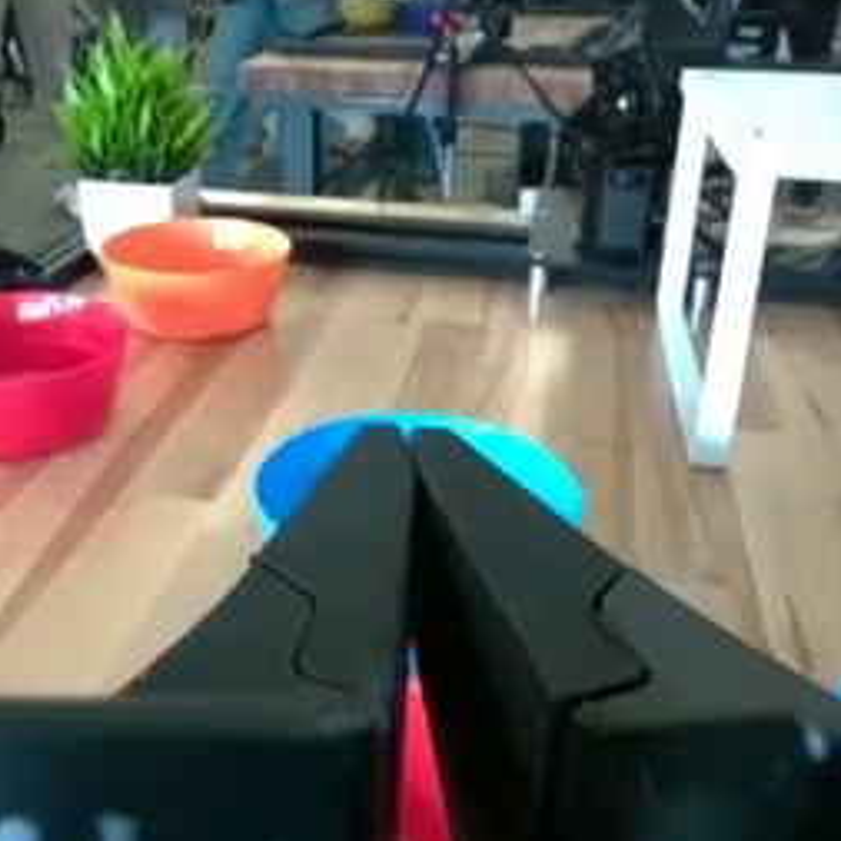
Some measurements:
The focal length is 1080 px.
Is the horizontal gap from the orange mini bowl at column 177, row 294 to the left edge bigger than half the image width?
no
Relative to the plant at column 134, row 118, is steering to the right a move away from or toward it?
away from
